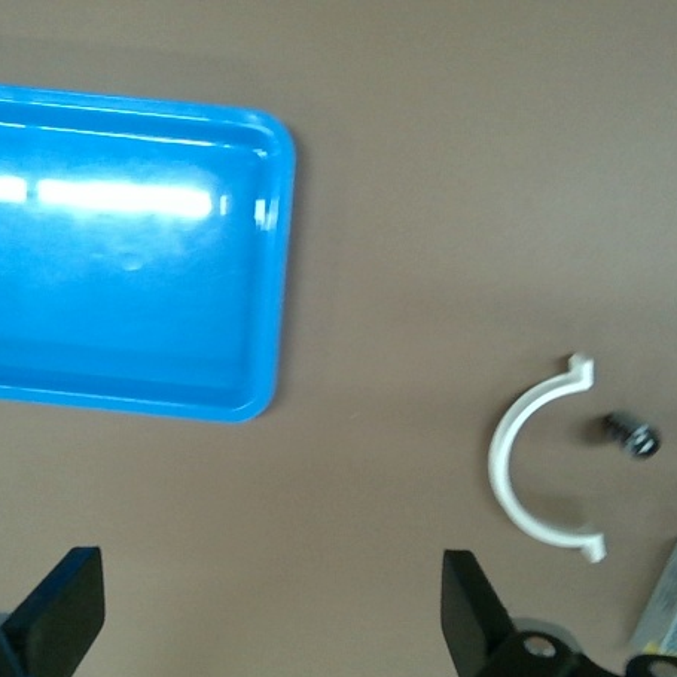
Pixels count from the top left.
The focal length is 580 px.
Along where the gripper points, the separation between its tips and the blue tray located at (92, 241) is 35.9 cm.
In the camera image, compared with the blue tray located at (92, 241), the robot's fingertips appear lower.
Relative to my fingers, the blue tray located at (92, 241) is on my left.
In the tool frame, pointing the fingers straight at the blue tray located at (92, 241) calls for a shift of 18.1 cm to the left and 13.9 cm up.
